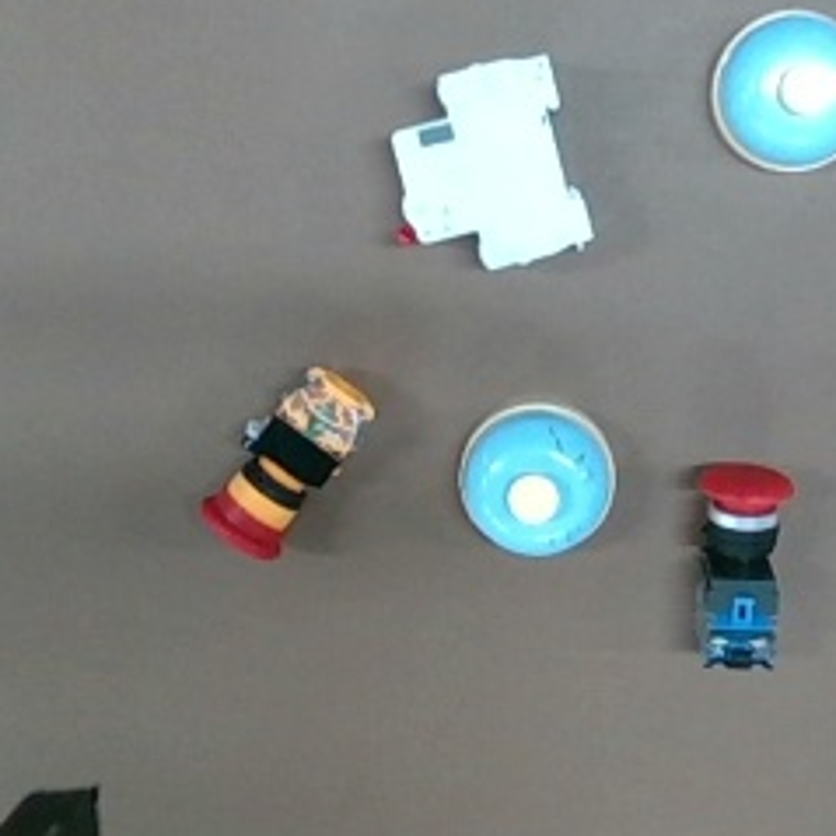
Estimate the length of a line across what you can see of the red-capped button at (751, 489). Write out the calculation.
Real span: about 3.6 cm
Endpoints: (701, 489), (792, 489)
Apparent span = 792 - 701 = 91 px
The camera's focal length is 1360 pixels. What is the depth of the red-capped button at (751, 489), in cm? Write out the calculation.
Distance = focal length * real span / apparent span = 1360 * 3.6 / 91 = 53.8 cm
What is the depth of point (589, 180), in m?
0.555
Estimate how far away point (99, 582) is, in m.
0.575
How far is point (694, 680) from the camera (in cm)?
58.3
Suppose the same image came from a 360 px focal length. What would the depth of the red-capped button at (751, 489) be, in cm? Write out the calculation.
Distance = focal length * real span / apparent span = 360 * 3.6 / 91 = 14.2 cm
